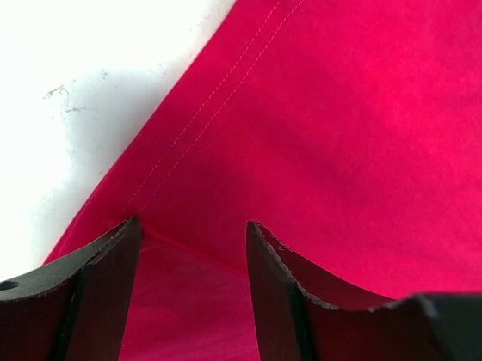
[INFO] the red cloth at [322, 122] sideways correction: 0.06 meters right
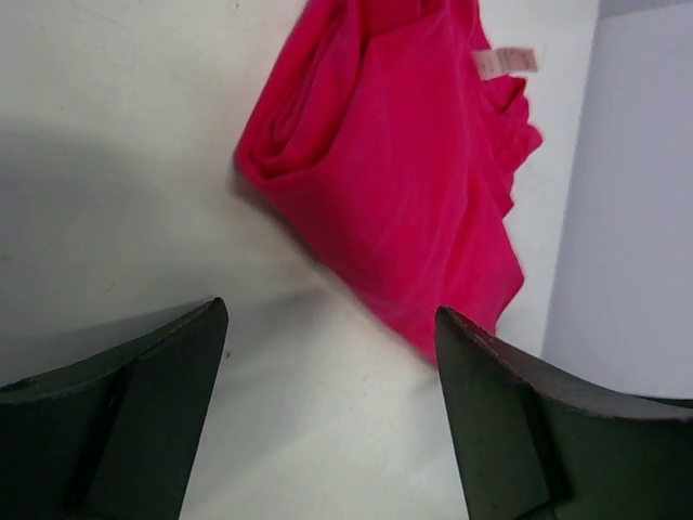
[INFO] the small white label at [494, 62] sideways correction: 0.10 meters right
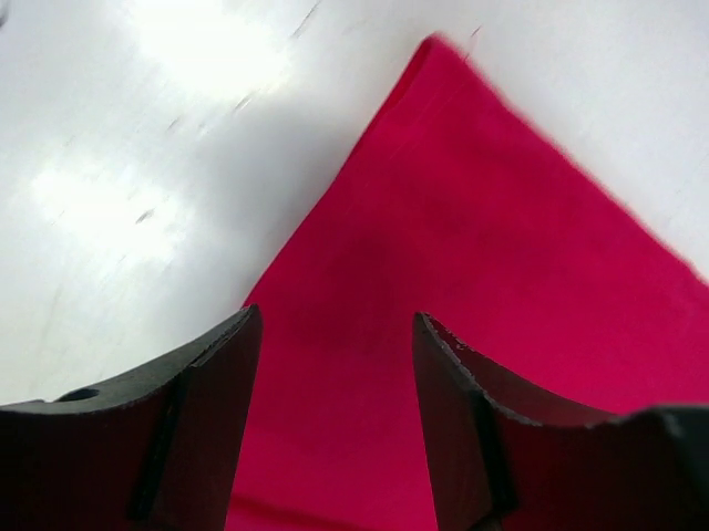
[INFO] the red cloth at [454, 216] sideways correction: 0.05 meters right
